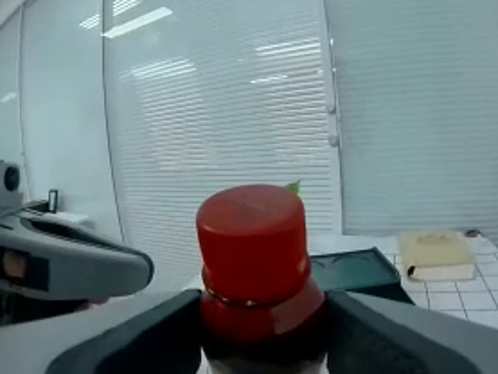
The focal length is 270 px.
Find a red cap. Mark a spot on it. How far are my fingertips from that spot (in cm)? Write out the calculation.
Where the fingertips would meet: at (246, 286), depth: about 10.7 cm
Red cap: at (250, 227), depth: about 8.4 cm
Forward = object depth - fingertip depth = 8.4 - 10.7 = -2.3 cm
Right of the fingertips: about 0.3 cm
Down from the fingertips: about -3.1 cm
Straight-line distance = sqrt(forward^2 + right^2 + down^2) = sqrt((-2.3)^2 + 0.3^2 + (-3.1)^2) = 3.9 cm
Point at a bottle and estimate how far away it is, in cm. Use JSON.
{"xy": [263, 304], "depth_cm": 8.7}
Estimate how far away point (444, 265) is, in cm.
51.7
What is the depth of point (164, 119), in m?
1.142
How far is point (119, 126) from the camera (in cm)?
125.0
